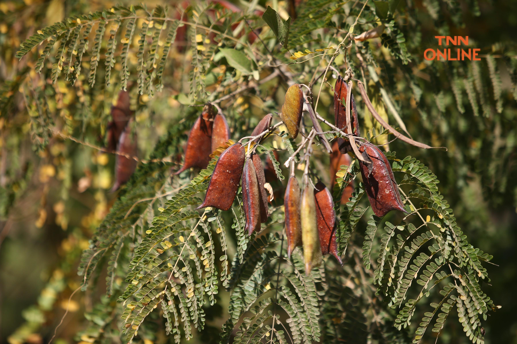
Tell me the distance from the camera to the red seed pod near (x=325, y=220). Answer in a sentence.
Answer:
I'd say 426 mm.
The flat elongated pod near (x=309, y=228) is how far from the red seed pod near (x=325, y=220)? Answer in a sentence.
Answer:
They're about 51 mm apart.
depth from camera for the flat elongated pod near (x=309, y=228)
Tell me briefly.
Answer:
380 mm from the camera.
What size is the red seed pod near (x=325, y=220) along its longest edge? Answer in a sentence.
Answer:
I'd guess 78 mm.
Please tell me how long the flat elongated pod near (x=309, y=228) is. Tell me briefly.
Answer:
Looks like 79 mm.
